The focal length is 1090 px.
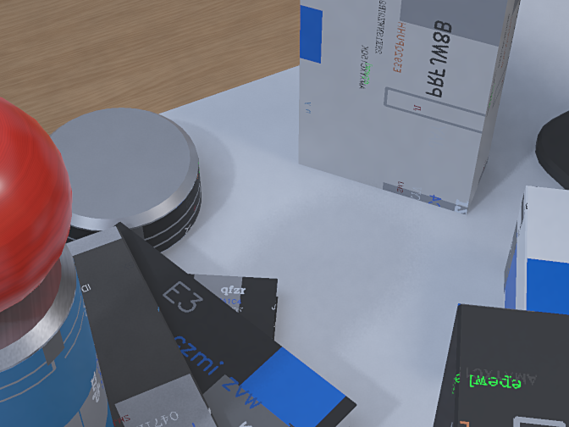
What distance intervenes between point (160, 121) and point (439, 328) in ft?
0.587

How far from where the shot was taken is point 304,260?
557mm

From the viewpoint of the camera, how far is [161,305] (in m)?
0.491

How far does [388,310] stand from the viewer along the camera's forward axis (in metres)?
0.537

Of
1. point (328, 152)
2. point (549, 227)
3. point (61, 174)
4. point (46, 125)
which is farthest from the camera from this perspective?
point (46, 125)

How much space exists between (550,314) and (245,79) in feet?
4.463

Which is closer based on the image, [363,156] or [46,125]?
[363,156]

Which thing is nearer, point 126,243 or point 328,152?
point 126,243

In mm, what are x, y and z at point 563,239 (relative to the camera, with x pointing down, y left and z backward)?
(11, -123, -480)

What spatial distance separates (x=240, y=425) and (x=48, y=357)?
0.455ft

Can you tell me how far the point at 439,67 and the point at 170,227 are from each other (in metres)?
0.154

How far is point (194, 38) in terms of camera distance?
1665 mm

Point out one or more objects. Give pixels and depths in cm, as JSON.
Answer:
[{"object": "can", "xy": [130, 174], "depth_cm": 54.8}]

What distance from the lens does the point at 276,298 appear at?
1.773 ft

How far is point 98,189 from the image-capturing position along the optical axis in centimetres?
54.2

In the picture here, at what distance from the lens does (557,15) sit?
68.2 centimetres

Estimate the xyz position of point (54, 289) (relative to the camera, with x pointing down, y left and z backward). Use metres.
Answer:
(0.023, 0.070, -0.335)

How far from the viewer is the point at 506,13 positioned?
47.8 cm
